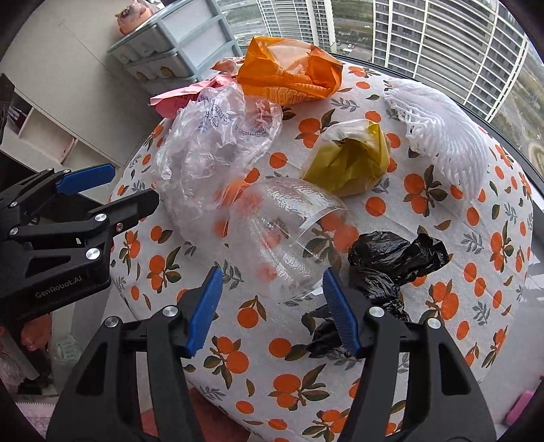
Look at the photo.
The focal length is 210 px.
(1) What depth would a depth sensor at the camera report for the orange bag at [288, 74], in mm?
Solution: About 184 millimetres
(2) Is the camera more than 100 millimetres away from the yellow bag at [350, 160]? Answer yes or no.
Solution: Yes
(3) Give me the direct distance from the orange bag at [288, 74] to the spot at [220, 279]. Use mm.
Solution: About 205 millimetres
(4) Quick one: the spot at [448, 211] or the spot at [436, 308], which is farther out from the camera?
Solution: The spot at [448, 211]
